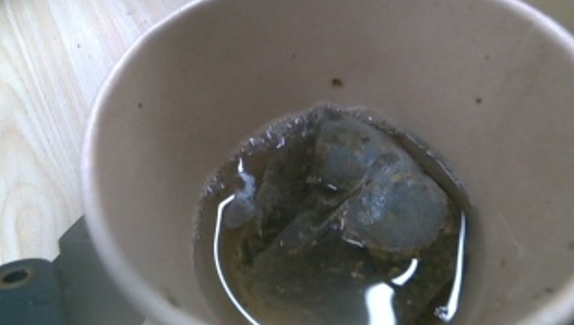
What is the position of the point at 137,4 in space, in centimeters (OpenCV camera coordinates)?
(-9.2, -9.7, 24.2)

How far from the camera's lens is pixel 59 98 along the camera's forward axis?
0.19 meters

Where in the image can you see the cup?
(163, 150)

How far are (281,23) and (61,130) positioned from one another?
146 mm

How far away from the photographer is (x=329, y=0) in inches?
2.71

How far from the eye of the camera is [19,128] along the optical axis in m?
0.18

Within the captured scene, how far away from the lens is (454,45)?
6.4 cm

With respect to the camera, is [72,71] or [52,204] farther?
[72,71]

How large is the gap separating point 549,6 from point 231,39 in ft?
0.41

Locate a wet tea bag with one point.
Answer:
[346,207]

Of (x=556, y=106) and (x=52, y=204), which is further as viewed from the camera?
(x=52, y=204)

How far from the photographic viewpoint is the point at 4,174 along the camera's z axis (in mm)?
164

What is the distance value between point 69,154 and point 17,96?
0.06 m

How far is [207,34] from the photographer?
6.7 cm

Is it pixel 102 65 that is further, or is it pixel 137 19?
pixel 137 19

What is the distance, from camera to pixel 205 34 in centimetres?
6.7

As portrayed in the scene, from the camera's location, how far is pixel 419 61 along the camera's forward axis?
0.07 meters

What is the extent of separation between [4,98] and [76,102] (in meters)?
0.04

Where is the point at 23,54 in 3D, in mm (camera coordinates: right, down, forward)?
(-149, -61, 219)
